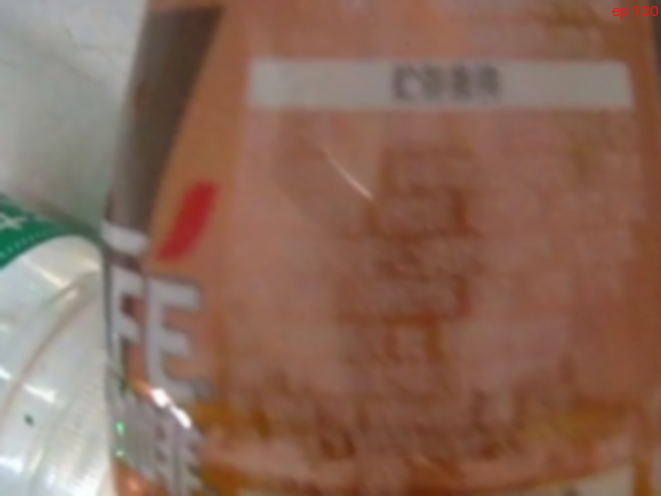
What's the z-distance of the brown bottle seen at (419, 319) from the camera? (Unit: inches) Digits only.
2.3
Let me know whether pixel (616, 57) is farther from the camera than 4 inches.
No.
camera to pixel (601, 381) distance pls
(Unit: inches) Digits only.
2.5
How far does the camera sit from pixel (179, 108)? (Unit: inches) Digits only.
2.5
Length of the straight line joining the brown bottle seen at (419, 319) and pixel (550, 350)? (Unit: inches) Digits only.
0.4
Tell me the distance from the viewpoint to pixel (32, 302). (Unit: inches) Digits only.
4.6
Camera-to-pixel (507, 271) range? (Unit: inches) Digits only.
2.4
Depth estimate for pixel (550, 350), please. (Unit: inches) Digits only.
2.5
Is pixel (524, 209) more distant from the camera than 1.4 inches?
Yes.
